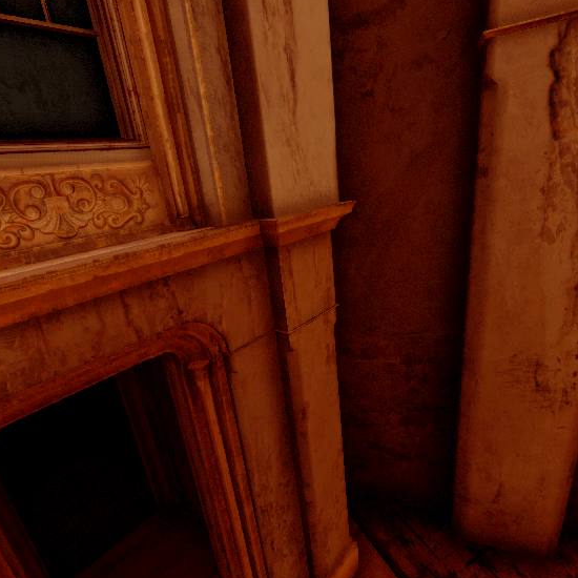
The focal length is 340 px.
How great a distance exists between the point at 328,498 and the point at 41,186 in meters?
3.79

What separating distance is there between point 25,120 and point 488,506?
19.4 feet

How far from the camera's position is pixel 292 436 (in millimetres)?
3163

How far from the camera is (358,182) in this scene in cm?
378

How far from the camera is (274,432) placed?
302 cm

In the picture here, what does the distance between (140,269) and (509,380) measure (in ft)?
12.6

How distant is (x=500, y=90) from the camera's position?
291 cm

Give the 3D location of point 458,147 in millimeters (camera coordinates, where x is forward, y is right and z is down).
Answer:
(3415, 1660, -1385)

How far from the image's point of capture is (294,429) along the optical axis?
3.10 meters

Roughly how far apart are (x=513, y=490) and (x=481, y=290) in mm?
2590

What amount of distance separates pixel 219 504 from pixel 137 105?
3.27 meters

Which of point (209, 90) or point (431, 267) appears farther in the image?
point (431, 267)

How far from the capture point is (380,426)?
4763 mm

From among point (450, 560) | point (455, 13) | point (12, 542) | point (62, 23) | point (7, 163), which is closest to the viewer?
point (7, 163)

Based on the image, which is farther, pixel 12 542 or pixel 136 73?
pixel 12 542

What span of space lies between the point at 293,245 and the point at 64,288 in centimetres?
158

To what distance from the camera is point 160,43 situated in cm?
196

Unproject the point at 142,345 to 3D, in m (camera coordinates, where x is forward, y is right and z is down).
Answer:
(2.11, -0.94, 0.36)

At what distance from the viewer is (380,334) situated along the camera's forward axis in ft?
14.1

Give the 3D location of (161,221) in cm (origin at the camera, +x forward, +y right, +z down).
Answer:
(223, -86, -45)

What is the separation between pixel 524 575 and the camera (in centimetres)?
412

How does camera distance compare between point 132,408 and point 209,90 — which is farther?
point 132,408

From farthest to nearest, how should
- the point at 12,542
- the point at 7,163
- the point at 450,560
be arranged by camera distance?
the point at 450,560 → the point at 12,542 → the point at 7,163
